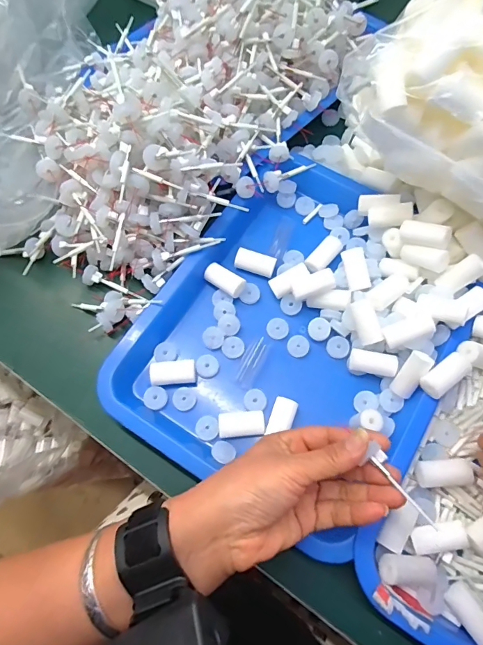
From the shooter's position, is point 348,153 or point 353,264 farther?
point 348,153

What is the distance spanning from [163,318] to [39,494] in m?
0.552

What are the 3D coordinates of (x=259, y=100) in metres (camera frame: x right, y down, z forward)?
(0.020, -0.237, 0.433)

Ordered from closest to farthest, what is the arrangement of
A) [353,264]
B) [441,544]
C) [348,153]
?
[441,544] < [353,264] < [348,153]

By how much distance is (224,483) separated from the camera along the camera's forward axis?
0.262 metres

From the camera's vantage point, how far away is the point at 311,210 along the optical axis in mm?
449

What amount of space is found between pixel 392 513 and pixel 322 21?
492mm

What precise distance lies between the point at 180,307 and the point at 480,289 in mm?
276

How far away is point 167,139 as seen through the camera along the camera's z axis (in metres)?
0.358

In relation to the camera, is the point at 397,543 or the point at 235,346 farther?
the point at 235,346

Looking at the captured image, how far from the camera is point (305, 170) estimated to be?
438mm

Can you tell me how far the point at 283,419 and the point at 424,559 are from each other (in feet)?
0.492

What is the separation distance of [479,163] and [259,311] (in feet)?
0.720

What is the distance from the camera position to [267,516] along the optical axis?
9.94 inches

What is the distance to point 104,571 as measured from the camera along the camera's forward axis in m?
0.245

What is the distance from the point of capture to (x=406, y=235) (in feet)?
1.220

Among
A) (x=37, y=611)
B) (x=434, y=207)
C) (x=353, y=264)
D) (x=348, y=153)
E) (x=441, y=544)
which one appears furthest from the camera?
(x=348, y=153)

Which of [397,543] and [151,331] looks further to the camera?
[151,331]

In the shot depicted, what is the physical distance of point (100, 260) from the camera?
419mm

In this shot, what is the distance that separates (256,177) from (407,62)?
0.174 m

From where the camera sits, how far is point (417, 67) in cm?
28.6

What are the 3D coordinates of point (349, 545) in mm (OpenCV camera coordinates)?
(82, 170, 310)

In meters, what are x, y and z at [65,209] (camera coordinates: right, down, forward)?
(-0.181, -0.117, 0.417)
